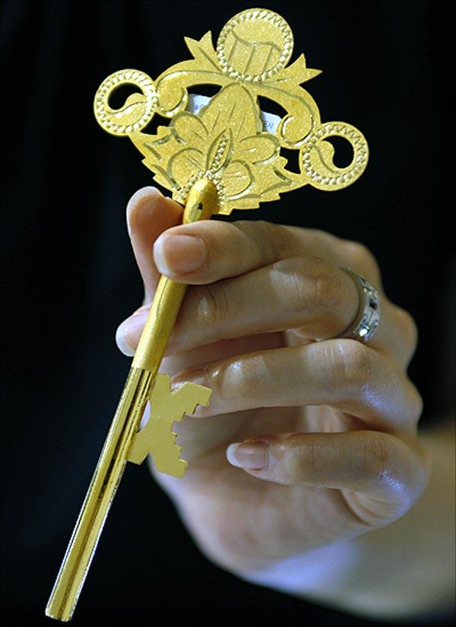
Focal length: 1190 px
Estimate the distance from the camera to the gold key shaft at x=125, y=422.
about 328 mm
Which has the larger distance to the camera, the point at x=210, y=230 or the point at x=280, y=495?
the point at x=280, y=495
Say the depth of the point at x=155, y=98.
about 345 mm
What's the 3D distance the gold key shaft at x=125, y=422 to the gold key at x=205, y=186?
about 71 mm
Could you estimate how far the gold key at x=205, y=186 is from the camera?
about 340 mm
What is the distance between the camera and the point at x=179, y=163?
about 343 mm
